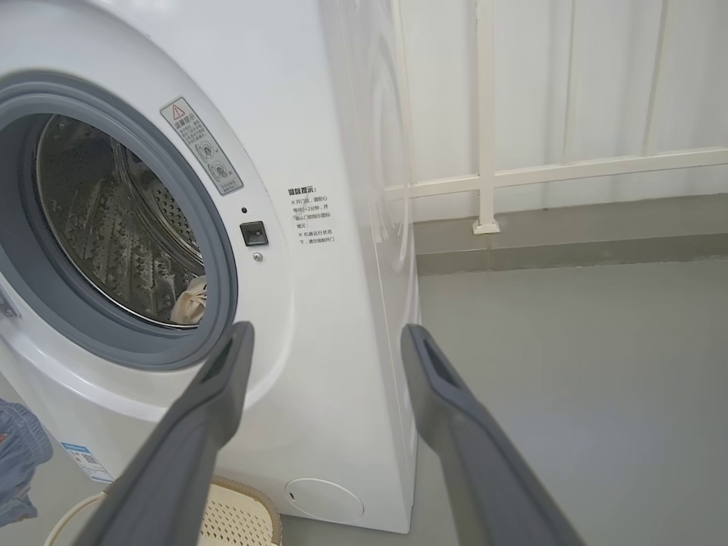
Estimate the true distance between pixel (14, 338) and the white railing at (483, 114). Answer in a sentence. I'd say 37.1 inches.
Which would the camera see as farther away: pixel (578, 485) or the white railing at (483, 114)? Answer in a sentence. My answer is the white railing at (483, 114).
What is the distance between the camera and pixel (14, 338)? Answer in a sentence. I'd say 17.5 inches.
Find the depth of pixel (607, 191). Tell me briefly. 38.0 inches from the camera.
Which object, pixel (422, 280) or pixel (511, 349), has more distance to the camera? Answer in a sentence. Pixel (422, 280) sits farther back.
How far back from the lens is pixel (496, 382)? Answer in a sentence. It's roughly 26.1 inches from the lens.
I'm wondering how far pixel (578, 485) is from pixel (607, 191). Tell me briefly. approx 28.8 inches
What's the depth of pixel (721, 236) in this frame? Tell me briefly. Roughly 32.1 inches from the viewpoint.
